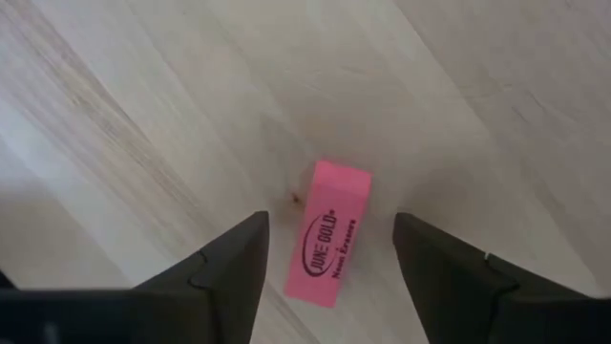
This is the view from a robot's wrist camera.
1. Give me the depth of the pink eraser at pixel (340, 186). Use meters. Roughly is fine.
0.10m
